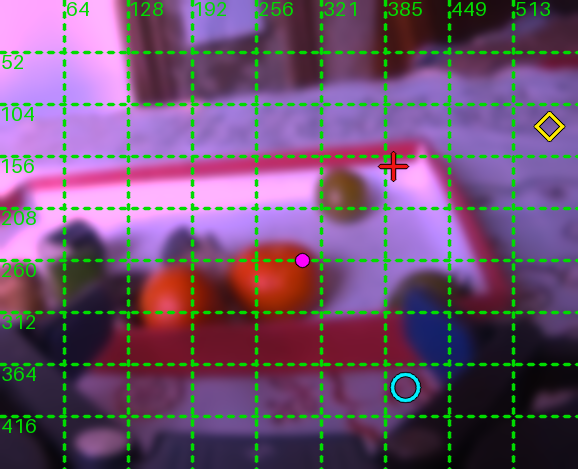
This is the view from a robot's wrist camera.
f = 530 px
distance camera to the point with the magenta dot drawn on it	24.5 centimeters
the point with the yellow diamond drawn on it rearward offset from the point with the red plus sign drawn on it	8.2 centimeters
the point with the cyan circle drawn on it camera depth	20.7 centimeters
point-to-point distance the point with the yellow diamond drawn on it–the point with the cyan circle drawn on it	34.6 centimeters
